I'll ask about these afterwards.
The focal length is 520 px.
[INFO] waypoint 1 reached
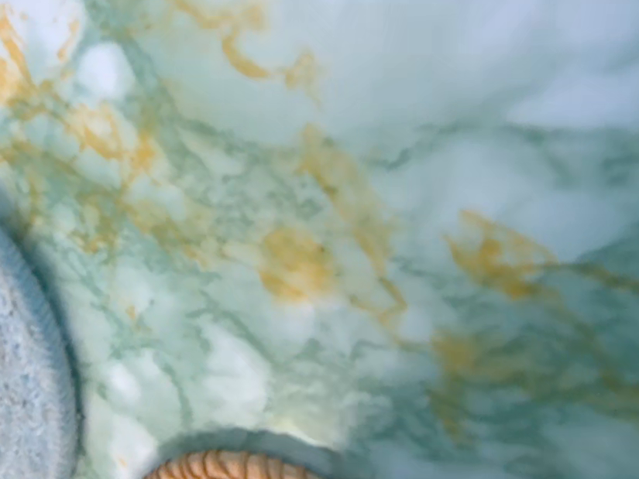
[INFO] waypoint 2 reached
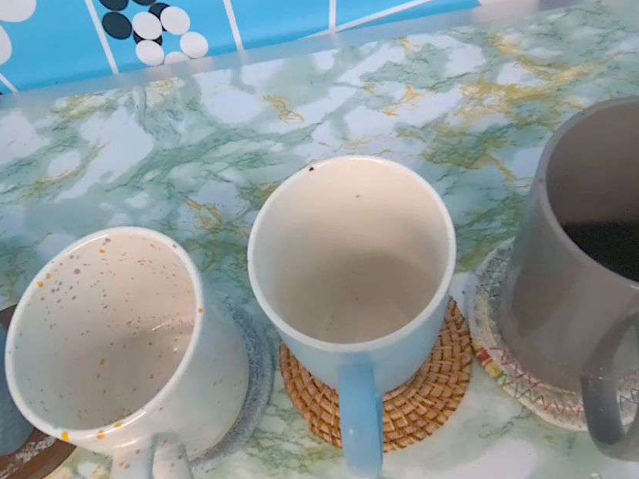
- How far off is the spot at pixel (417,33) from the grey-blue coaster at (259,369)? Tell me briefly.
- 27.2 cm
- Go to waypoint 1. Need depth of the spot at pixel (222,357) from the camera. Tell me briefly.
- Approximately 10.5 cm.
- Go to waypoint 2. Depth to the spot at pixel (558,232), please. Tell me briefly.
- About 18.4 cm.
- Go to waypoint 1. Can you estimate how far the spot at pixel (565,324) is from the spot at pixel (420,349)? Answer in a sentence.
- They're about 2.2 cm apart.
